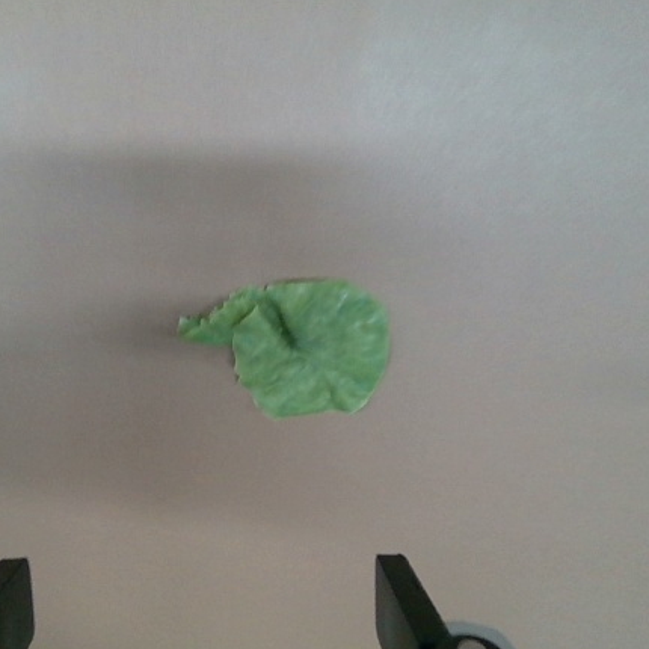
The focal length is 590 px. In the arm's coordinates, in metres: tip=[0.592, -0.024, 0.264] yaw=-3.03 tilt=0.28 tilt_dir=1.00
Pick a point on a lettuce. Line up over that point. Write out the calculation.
Lettuce: pixel (316, 349)
Spot straight below the gripper: (291, 314)
Error right in the image ≈ 0.017 m
Error up in the image ≈ -0.025 m
Image right, in the arm's axes = (cos(yaw), sin(yaw)) = (cos(-3.03), sin(-3.03)) = (-0.994, -0.111)
Image up, in the arm's axes = (-sin(yaw), cos(yaw)) = (0.111, -0.994)
Move = error right * image right + error up * image up = 0.017 * (-0.994, -0.111) + (-0.025) * (0.111, -0.994) = (-0.020, 0.023) m
Target = tip + move = (0.592, -0.024) + (-0.020, 0.023) = (0.572, -0.001) m
Length of the move = sqrt((-0.020)^2 + 0.023^2) = 0.030 m
Lined up already (within 0.02 m)? 0.030 >= 0.02, so no
